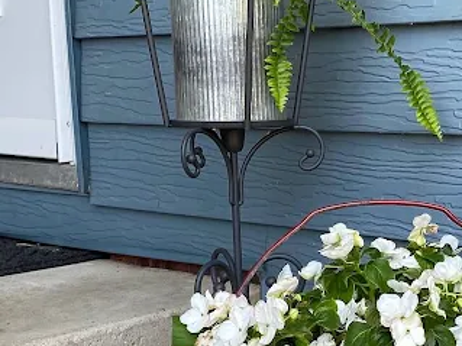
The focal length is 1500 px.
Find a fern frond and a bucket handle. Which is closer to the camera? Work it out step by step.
Fern frond: at (385, 48), depth ≈ 183.9 cm
Bucket handle: at (345, 206), depth ≈ 160.3 cm
Comparison: 160.3 < 183.9
Closer to the camera: bucket handle
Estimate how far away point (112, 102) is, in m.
2.448
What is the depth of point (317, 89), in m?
2.097
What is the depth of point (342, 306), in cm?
152.9
